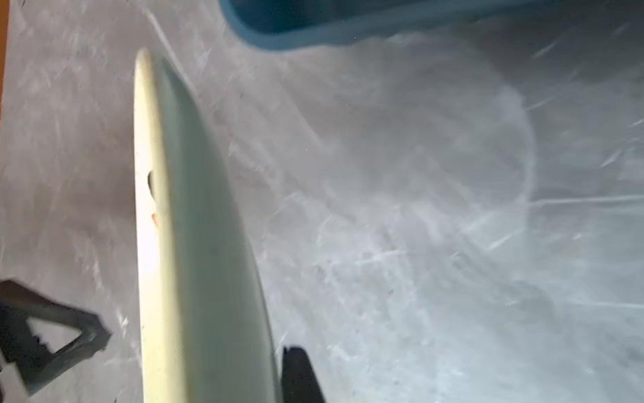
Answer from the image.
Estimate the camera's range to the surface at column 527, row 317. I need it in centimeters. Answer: ~23.5cm
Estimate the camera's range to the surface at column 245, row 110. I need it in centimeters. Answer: ~33.3cm
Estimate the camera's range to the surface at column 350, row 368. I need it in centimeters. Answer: ~29.1cm
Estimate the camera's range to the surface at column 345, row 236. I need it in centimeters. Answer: ~28.8cm
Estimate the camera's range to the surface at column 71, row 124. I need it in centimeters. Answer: ~50.3cm
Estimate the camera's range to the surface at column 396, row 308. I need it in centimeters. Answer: ~27.2cm
